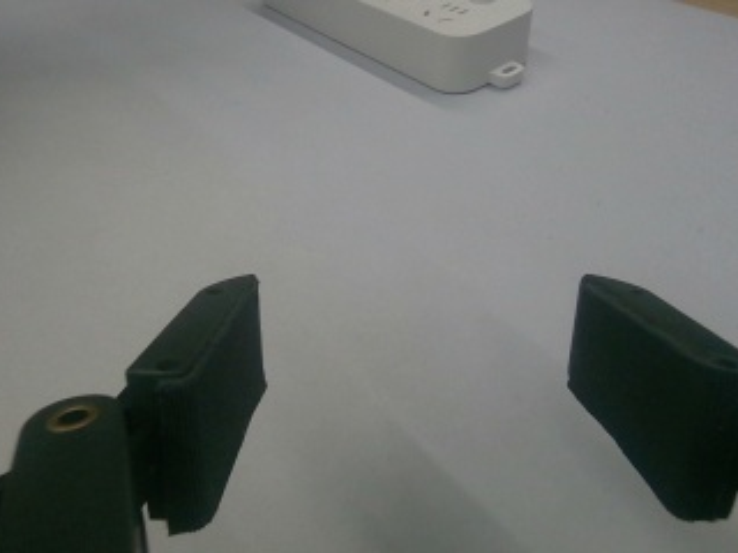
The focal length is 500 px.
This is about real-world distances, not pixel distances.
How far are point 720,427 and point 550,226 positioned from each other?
13.6cm

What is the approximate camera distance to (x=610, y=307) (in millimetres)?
86

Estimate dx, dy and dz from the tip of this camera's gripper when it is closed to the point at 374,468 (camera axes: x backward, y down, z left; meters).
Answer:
(-0.022, 0.045, 0.006)

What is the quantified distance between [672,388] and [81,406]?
83mm

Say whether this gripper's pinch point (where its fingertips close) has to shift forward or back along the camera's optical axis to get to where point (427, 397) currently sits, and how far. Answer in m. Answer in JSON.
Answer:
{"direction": "forward", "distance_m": 0.036}

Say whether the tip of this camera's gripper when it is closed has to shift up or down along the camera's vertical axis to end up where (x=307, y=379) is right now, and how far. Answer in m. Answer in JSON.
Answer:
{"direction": "down", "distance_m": 0.025}

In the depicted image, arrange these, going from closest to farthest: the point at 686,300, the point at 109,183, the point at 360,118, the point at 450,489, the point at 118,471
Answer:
1. the point at 118,471
2. the point at 450,489
3. the point at 686,300
4. the point at 109,183
5. the point at 360,118

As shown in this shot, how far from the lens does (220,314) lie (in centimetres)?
8.0

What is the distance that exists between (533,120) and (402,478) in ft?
0.621

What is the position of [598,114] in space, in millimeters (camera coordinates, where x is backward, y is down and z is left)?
(-252, -82, -115)

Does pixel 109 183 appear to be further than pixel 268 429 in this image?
Yes

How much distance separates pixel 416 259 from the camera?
0.186 metres

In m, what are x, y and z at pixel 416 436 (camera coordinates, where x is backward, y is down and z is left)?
(-0.140, 0.045, -0.013)

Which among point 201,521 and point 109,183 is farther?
point 109,183

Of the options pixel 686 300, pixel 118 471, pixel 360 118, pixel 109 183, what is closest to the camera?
pixel 118 471

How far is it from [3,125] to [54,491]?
276 millimetres

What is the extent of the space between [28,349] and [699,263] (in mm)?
233

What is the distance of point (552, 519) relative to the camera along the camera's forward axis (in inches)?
4.93

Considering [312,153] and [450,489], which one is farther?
[312,153]

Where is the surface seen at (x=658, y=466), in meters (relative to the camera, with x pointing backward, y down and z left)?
(-0.078, 0.029, -0.045)

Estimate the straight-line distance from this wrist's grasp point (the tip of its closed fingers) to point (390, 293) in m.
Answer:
0.063

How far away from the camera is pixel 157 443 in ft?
0.218

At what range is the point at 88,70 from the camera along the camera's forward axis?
0.973 feet

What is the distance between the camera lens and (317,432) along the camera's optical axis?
0.141 metres

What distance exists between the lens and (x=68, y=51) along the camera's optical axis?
314 mm

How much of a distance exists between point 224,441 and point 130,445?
15mm

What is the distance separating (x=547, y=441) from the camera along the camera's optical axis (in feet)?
0.456
